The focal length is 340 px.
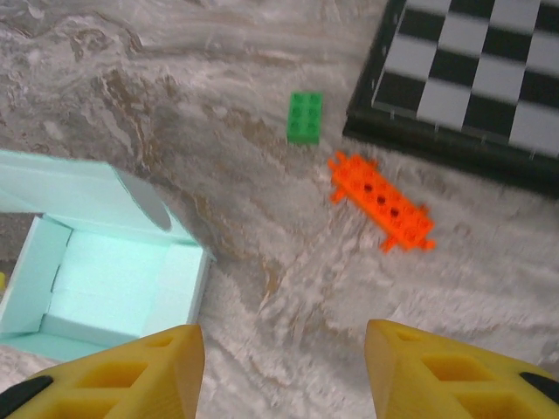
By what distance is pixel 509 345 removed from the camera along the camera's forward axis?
27.8cm

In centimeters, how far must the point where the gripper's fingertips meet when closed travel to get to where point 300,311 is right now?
21.4

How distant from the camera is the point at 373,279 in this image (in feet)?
0.99

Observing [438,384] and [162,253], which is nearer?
[438,384]

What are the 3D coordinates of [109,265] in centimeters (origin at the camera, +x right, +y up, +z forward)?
(-16.3, -5.3, 32.3)

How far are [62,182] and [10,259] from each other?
0.21 m

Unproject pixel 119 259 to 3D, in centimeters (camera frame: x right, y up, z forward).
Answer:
(-15.4, -4.8, 32.4)

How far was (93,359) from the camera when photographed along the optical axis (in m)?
0.07

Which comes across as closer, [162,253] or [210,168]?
[162,253]

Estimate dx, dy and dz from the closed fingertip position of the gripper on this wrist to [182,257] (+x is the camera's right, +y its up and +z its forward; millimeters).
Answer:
(-82, -4, 187)

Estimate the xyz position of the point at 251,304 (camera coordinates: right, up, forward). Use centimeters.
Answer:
(-2.6, -8.4, 30.4)

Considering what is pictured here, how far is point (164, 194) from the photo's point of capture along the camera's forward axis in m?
0.34

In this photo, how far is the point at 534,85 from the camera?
30.0 centimetres

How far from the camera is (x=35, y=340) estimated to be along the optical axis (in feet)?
0.95

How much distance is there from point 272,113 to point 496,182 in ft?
0.75

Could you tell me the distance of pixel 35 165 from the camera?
0.18 meters

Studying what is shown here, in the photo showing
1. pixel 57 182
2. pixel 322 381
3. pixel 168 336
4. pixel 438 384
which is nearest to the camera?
pixel 438 384

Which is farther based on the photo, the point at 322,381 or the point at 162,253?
the point at 162,253

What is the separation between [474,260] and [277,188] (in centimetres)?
19.0

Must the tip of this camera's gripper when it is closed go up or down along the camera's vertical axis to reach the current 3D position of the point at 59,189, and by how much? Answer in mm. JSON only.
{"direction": "up", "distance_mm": 48}

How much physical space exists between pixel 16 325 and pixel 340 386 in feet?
0.91

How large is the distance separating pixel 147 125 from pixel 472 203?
33.8 cm

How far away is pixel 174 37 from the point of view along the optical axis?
1.309ft

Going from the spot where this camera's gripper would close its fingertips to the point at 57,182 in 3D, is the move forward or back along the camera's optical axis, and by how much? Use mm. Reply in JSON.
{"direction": "forward", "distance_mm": 106}

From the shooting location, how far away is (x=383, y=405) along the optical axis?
0.08 meters

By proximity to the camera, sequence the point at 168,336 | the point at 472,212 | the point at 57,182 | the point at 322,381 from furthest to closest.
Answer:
the point at 472,212
the point at 322,381
the point at 57,182
the point at 168,336

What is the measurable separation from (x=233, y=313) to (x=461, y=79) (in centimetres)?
29.5
